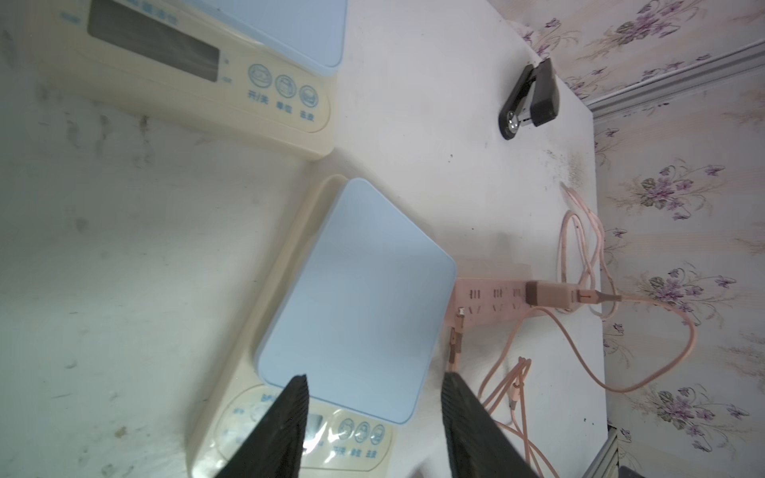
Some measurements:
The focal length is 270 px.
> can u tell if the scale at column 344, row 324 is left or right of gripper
Horizontally, the scale at column 344, row 324 is offset from the gripper to the left.
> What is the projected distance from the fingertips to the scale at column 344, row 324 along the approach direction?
Projected onto the approach axis, the distance from the fingertips to the scale at column 344, row 324 comes to 6 centimetres.
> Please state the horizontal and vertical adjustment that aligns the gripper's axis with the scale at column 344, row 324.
The alignment correction needed for the scale at column 344, row 324 in the gripper's frame is 2 centimetres left and 3 centimetres down.
